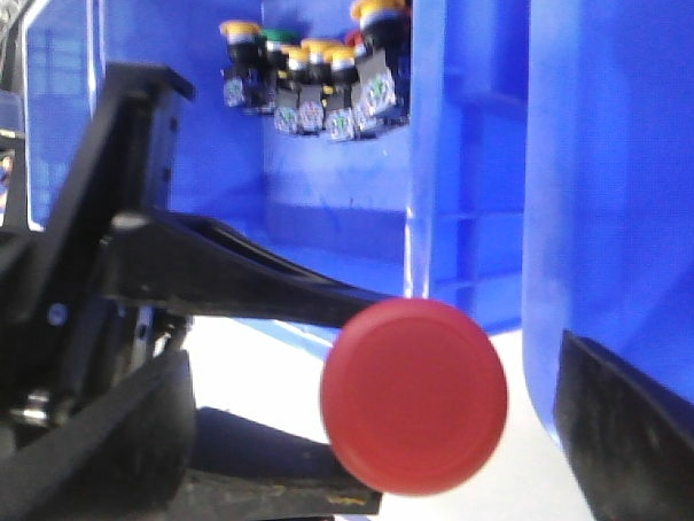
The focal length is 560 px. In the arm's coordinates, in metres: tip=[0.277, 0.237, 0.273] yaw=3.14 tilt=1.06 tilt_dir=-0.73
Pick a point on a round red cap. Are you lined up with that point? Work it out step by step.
Round red cap: pixel (413, 398)
Spot straight below the gripper: (375, 386)
Offset right in the image ≈ 0.013 m
Offset up in the image ≈ -0.002 m
Image right, in the arm's axes = (cos(yaw), sin(yaw)) = (cos(3.14), sin(3.14)) = (-1.000, 0.002)
Image up, in the arm's axes = (-sin(yaw), cos(yaw)) = (-0.002, -1.000)
Move = offset right × image right + offset up × image up = 0.013 × (-1.000, 0.002) + (-0.002) × (-0.002, -1.000) = (-0.013, 0.002) m
Target = tip + move = (0.277, 0.237) + (-0.013, 0.002) = (0.264, 0.239) m
Distance to move = √((-0.013)² + 0.002²) = 0.013 m
Lined up (within 0.02 m)? 0.013 < 0.02, so yes
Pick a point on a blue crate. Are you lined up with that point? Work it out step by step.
Blue crate: pixel (459, 142)
Spot straight below the gripper: (375, 386)
Offset right in the image ≈ -0.031 m (measured parallel to the ground, though from here the point appears right of the landing spot)
Offset up in the image ≈ 0.082 m
Image right, in the arm's axes = (cos(yaw), sin(yaw)) = (cos(3.14), sin(3.14)) = (-1.000, 0.002)
Image up, in the arm's axes = (-sin(yaw), cos(yaw)) = (-0.002, -1.000)
Move = offset right × image right + offset up × image up = -0.031 × (-1.000, 0.002) + 0.082 × (-0.002, -1.000) = (0.031, -0.082) m
Target = tip + move = (0.277, 0.237) + (0.031, -0.082) = (0.308, 0.155) m
Distance to move = √(0.031² + (-0.082)²) = 0.088 m
Lined up (within 0.02 m)? 0.088 ≥ 0.02, so no
